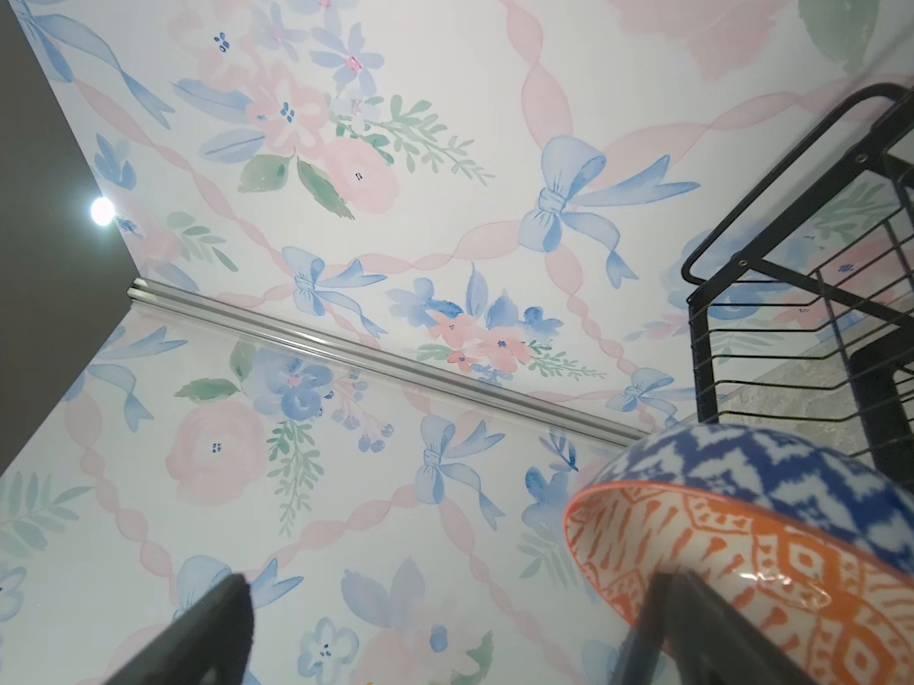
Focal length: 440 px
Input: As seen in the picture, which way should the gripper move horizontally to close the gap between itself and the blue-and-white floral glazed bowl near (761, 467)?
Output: Right
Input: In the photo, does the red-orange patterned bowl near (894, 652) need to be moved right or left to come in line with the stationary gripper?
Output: Left
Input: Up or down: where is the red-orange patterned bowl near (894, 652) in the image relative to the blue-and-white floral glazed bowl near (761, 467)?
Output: Down
